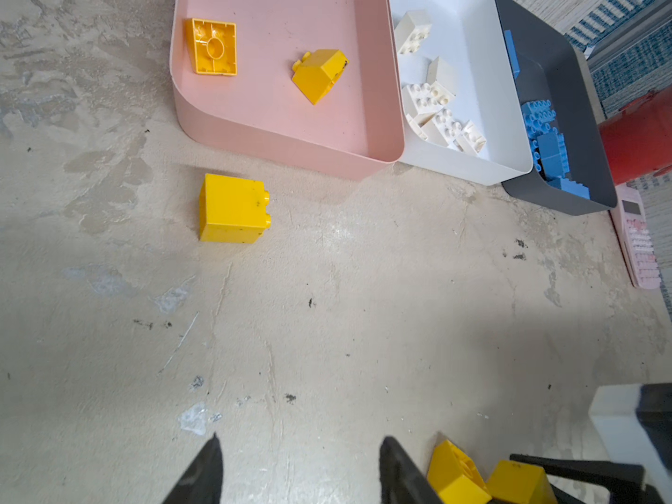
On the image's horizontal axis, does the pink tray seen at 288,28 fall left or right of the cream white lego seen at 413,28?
Left.
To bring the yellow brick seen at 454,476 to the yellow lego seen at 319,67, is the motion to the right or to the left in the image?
Left.
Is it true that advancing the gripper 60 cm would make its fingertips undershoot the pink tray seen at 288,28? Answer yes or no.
No.
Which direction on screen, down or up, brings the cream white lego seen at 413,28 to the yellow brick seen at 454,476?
Down.
